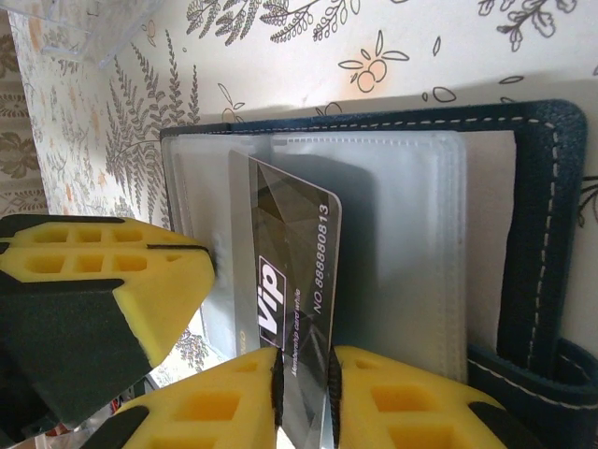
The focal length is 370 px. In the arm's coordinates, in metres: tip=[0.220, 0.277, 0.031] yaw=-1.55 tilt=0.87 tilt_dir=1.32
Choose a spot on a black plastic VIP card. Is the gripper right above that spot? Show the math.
Black plastic VIP card: at (289, 270)
Going straight down, the gripper lands at: (313, 359)
Offset right in the image ≈ -0.010 m
Offset up in the image ≈ 0.022 m
Image right, in the arm's axes = (cos(yaw), sin(yaw)) = (cos(-1.55), sin(-1.55)) = (0.021, -1.000)
Image up, in the arm's axes = (-sin(yaw), cos(yaw)) = (1.000, 0.021)
Move = offset right × image right + offset up × image up = -0.010 × (0.021, -1.000) + 0.022 × (1.000, 0.021) = (0.022, 0.010) m
New position = tip + move = (0.220, 0.277) + (0.022, 0.010) = (0.242, 0.287) m
Distance to move = √(0.022² + 0.010²) = 0.024 m
Lined up (within 0.02 m)? 0.024 ≥ 0.02, so no
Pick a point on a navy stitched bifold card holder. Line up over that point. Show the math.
Navy stitched bifold card holder: at (542, 235)
Going straight down, the gripper lands at: (313, 359)
Offset right in the image ≈ 0.043 m
Offset up in the image ≈ 0.039 m
Image right, in the arm's axes = (cos(yaw), sin(yaw)) = (cos(-1.55), sin(-1.55)) = (0.021, -1.000)
Image up, in the arm's axes = (-sin(yaw), cos(yaw)) = (1.000, 0.021)
Move = offset right × image right + offset up × image up = 0.043 × (0.021, -1.000) + 0.039 × (1.000, 0.021) = (0.040, -0.042) m
New position = tip + move = (0.220, 0.277) + (0.040, -0.042) = (0.260, 0.235) m
Distance to move = √(0.040² + (-0.042)²) = 0.058 m
Lined up already (within 0.02 m)? 0.058 ≥ 0.02, so no
